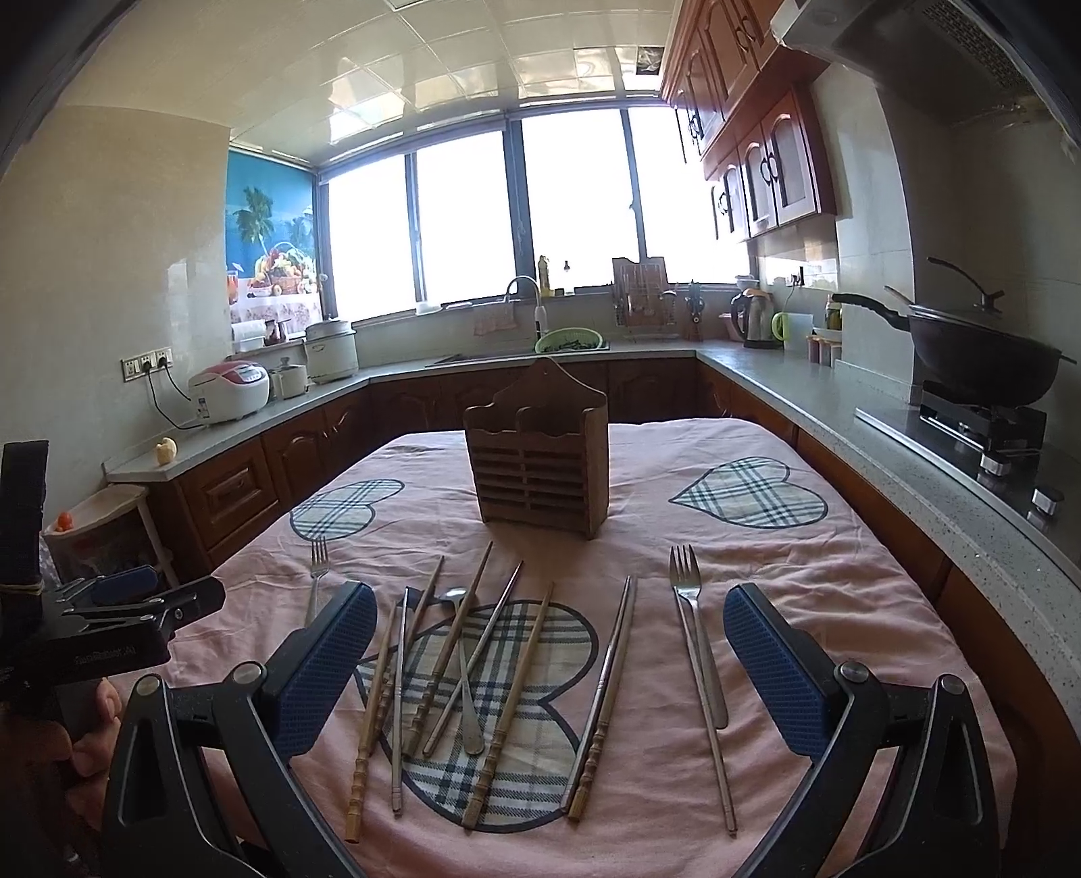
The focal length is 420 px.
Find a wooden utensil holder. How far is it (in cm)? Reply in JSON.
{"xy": [539, 456], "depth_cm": 43.9}
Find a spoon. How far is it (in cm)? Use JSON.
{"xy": [467, 676], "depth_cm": 27.2}
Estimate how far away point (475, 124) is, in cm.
185.5
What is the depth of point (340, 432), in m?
1.562
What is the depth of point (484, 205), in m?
2.100
